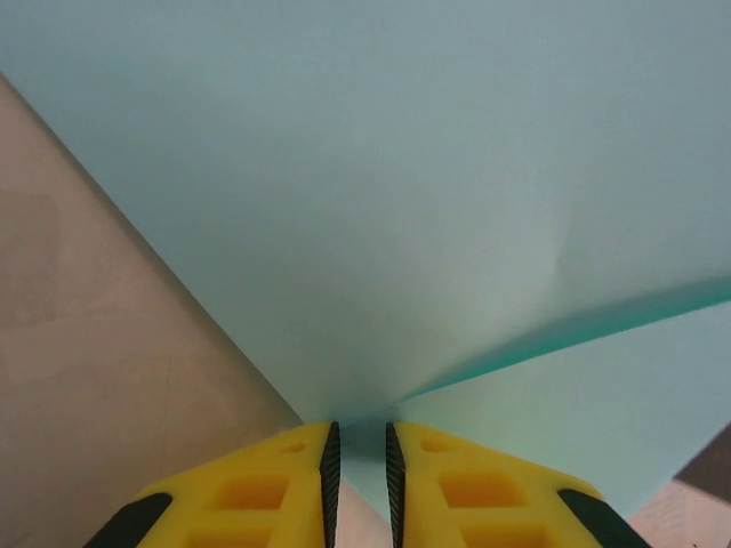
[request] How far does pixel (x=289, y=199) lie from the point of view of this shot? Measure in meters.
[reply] Estimated at 0.089 meters.
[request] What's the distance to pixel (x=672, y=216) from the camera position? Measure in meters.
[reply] Roughly 0.122 meters from the viewpoint.
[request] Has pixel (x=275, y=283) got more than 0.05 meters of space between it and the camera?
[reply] yes
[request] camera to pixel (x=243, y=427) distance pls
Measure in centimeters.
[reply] Around 9.3 centimeters.
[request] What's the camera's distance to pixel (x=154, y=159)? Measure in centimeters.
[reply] Depth: 7.7 centimeters.
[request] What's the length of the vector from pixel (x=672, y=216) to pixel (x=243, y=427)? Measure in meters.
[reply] roughly 0.123 meters
